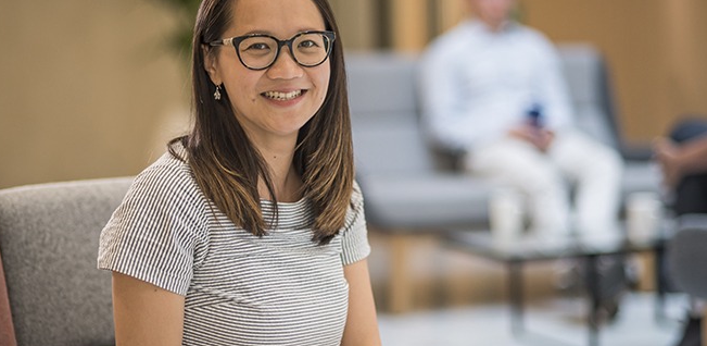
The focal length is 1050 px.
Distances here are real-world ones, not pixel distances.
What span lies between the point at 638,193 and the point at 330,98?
11.1 feet

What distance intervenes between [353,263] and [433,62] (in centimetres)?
353

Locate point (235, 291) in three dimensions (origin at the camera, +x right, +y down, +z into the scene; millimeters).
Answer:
(-146, 145, 1297)

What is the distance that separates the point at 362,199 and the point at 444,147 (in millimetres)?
3404

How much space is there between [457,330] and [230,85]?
2713 mm

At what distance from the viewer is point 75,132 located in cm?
920

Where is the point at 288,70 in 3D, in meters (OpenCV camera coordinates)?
(-0.08, -0.13, 1.33)

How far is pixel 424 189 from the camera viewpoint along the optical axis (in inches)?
171

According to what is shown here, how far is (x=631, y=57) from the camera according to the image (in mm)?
6123

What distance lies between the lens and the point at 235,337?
130cm

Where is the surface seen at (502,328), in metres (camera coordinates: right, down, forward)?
(0.56, 0.58, 3.95)

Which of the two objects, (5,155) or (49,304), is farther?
(5,155)

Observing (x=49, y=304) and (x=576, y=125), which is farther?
(x=576, y=125)

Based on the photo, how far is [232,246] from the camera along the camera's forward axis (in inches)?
51.3

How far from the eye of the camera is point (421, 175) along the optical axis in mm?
4878

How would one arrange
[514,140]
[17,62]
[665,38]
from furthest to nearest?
[17,62], [665,38], [514,140]

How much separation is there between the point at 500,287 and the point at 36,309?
340 cm

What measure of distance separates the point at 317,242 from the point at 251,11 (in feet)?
1.01

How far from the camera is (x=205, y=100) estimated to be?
1367 mm

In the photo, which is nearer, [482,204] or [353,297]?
[353,297]

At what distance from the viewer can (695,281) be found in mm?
2806

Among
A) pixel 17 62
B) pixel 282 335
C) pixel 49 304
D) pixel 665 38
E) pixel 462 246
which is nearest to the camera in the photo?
pixel 282 335

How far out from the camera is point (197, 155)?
1.34m
